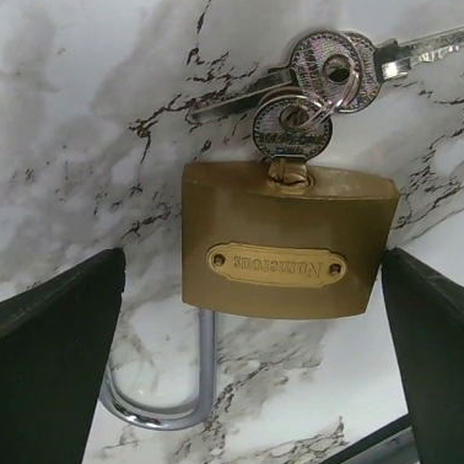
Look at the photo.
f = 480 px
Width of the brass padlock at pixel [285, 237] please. 5.7 cm
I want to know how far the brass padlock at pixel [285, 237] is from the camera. 12.8 cm
